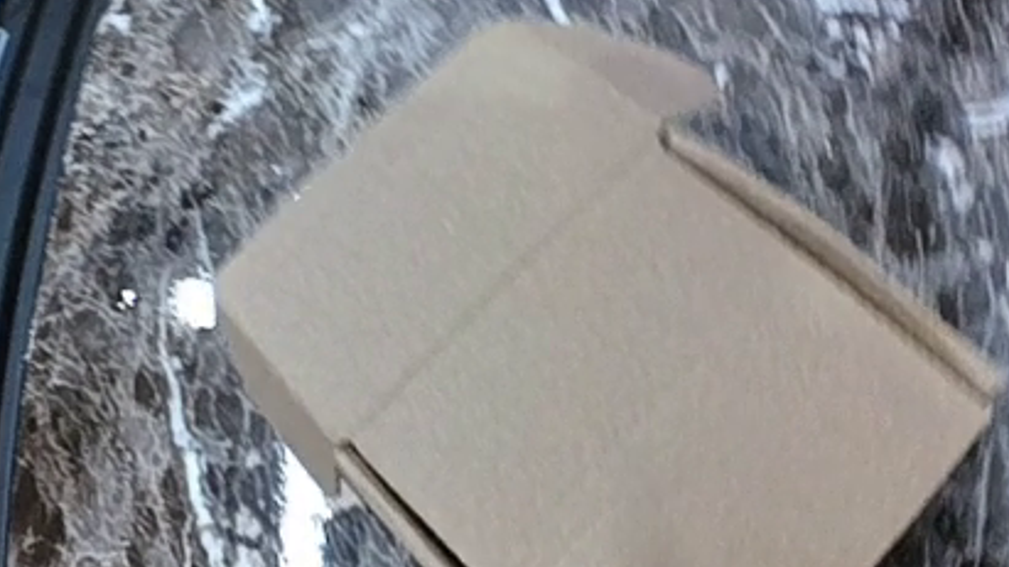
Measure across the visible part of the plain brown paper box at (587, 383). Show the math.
Real size ≈ 11.4 cm
Opposite edges: (418, 553), (777, 194)
Apparent size = √((777 − 418)² + (553 − 194)²) = 508 px
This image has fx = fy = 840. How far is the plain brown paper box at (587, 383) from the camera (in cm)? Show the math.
Depth = focal length × real size / apparent size = 840 × 11.4 / 508 = 18.9 cm
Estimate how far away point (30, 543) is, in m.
0.239
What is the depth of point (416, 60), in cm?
29.8
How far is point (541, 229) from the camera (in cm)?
19.4
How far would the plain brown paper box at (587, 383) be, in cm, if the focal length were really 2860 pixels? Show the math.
Depth = focal length × real size / apparent size = 2860 × 11.4 / 508 = 64.2 cm
